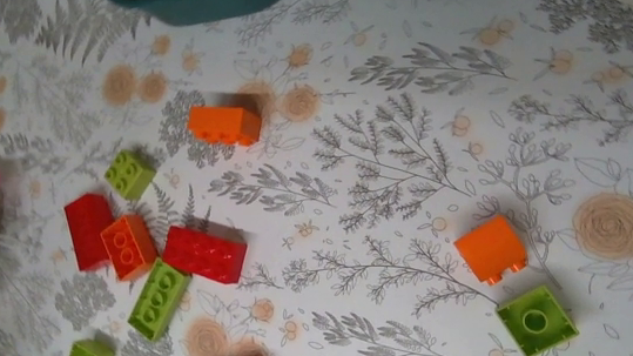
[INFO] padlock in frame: No.
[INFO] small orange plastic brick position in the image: (490,248)
